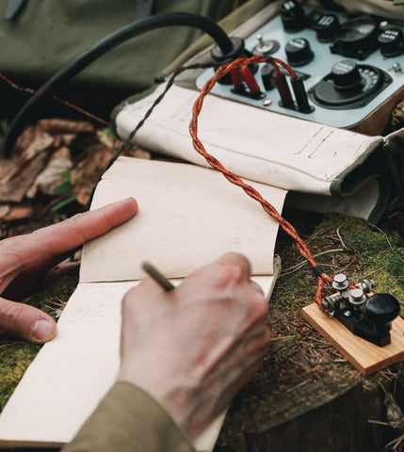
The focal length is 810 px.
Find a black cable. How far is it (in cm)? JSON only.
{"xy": [105, 48], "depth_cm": 85.3}
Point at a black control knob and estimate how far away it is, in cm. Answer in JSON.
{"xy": [357, 38], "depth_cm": 87.1}
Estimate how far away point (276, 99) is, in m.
0.864
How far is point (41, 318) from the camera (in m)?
0.703
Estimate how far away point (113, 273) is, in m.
0.733
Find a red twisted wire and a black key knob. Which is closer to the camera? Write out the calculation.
Red twisted wire: at (234, 176), depth ~ 74.3 cm
Black key knob: at (382, 308), depth ~ 63.2 cm
Comparison: 63.2 < 74.3
Answer: black key knob
